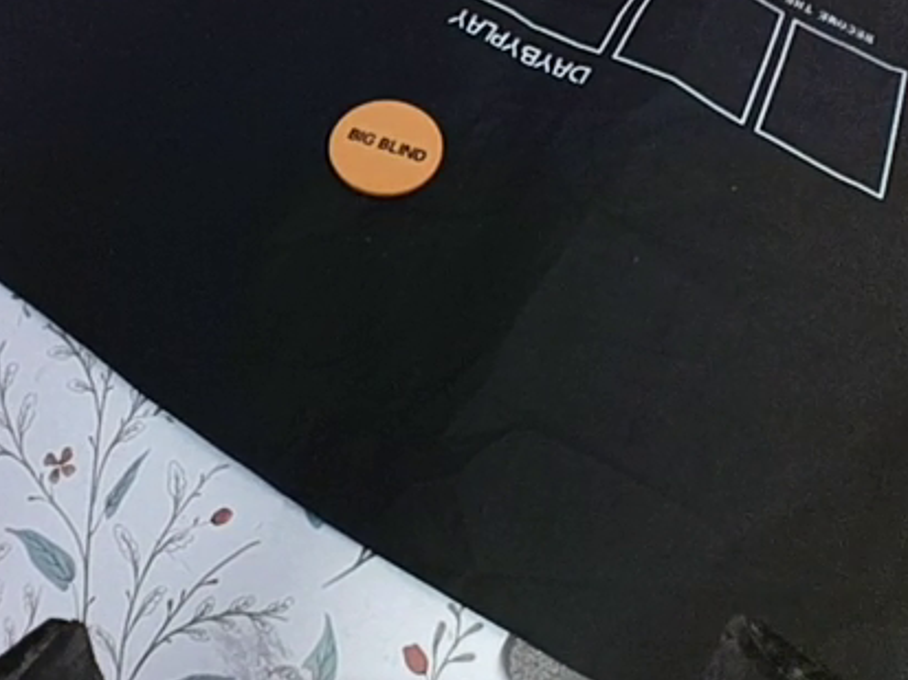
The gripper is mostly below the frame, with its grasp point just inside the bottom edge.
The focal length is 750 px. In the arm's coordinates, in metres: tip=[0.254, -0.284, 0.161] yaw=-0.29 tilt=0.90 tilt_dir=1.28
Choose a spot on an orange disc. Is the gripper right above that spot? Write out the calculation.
Orange disc: at (388, 146)
Where the gripper would land: (409, 651)
Error right in the image ≈ -0.008 m
Error up in the image ≈ 0.201 m
Image right, in the arm's axes = (cos(yaw), sin(yaw)) = (cos(-0.29), sin(-0.29)) = (0.958, -0.286)
Image up, in the arm's axes = (-sin(yaw), cos(yaw)) = (0.286, 0.958)
Move = error right × image right + error up × image up = -0.008 × (0.958, -0.286) + 0.201 × (0.286, 0.958) = (0.050, 0.195) m
Goal = tip + move = (0.254, -0.284) + (0.050, 0.195) = (0.304, -0.089) m
Length of the move = √(0.050² + 0.195²) = 0.201 m
Lined up (within 0.02 m)? 0.201 ≥ 0.02, so no
